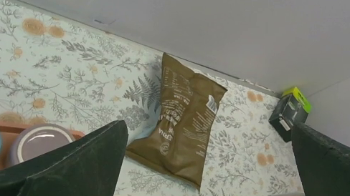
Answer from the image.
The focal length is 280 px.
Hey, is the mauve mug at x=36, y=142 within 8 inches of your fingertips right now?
no
